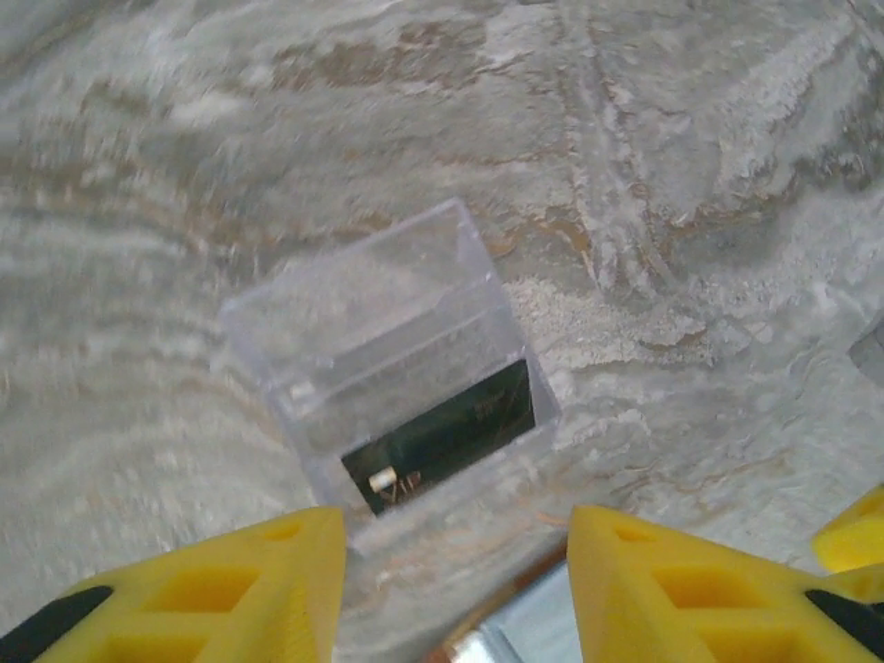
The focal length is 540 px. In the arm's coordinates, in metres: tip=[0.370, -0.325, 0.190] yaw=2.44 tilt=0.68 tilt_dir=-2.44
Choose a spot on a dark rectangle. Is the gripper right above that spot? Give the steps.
Dark rectangle: at (479, 420)
Going straight down, the gripper lands at: (410, 488)
Offset right in the image ≈ 0.029 m
Offset up in the image ≈ 0.028 m
Image right, in the arm's axes = (cos(yaw), sin(yaw)) = (cos(2.44), sin(2.44)) = (-0.764, 0.645)
Image up, in the arm's axes = (-sin(yaw), cos(yaw)) = (-0.645, -0.764)
Move = offset right × image right + offset up × image up = 0.029 × (-0.764, 0.645) + 0.028 × (-0.645, -0.764) = (-0.040, -0.003) m
Target = tip + move = (0.370, -0.325) + (-0.040, -0.003) = (0.330, -0.328) m
Distance to move = √((-0.040)² + (-0.003)²) = 0.040 m
Lined up (within 0.02 m)? 0.040 ≥ 0.02, so no
